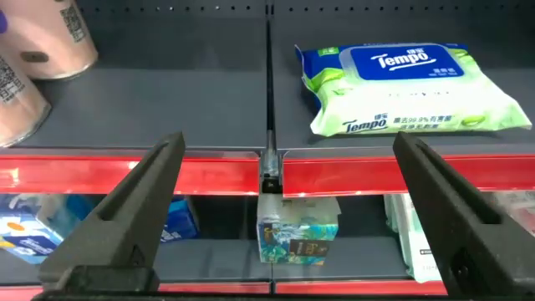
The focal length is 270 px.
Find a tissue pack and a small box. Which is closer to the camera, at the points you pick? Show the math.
Tissue pack: pixel (411, 87), depth ≈ 25.5 cm
Small box: pixel (298, 221), depth ≈ 45.9 cm
Compare the depths: 25.5 < 45.9
Answer: tissue pack
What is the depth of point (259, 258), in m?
0.620
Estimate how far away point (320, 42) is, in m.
0.410
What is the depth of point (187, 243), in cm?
64.2
